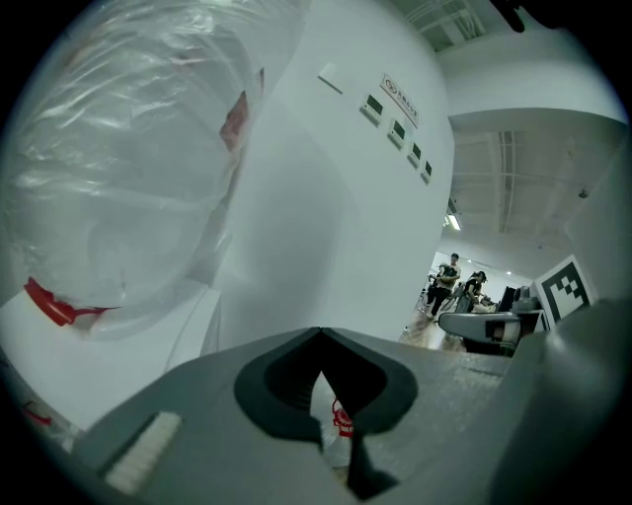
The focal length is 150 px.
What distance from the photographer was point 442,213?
2.189 ft

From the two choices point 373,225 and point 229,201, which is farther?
point 373,225

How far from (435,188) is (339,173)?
1.912ft

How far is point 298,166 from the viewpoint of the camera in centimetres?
29.5

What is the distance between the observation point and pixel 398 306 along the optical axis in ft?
2.146

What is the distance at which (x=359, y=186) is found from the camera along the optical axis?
14.90 inches

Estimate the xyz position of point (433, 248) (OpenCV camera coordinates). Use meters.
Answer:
(0.622, -0.032, 0.686)

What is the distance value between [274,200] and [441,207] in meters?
0.849

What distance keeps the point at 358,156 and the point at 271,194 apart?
260mm

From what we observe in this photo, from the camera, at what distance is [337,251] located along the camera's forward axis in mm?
398

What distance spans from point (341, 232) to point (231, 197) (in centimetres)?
26.9

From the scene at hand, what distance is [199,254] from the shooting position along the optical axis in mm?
233

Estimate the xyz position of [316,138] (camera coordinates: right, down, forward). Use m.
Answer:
(-0.002, -0.266, 0.293)

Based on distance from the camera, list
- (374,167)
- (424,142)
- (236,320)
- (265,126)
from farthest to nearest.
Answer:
1. (424,142)
2. (374,167)
3. (236,320)
4. (265,126)

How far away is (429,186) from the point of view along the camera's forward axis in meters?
0.543

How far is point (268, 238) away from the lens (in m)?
0.307

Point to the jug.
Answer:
(128,179)

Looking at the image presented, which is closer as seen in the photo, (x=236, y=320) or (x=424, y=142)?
(x=236, y=320)
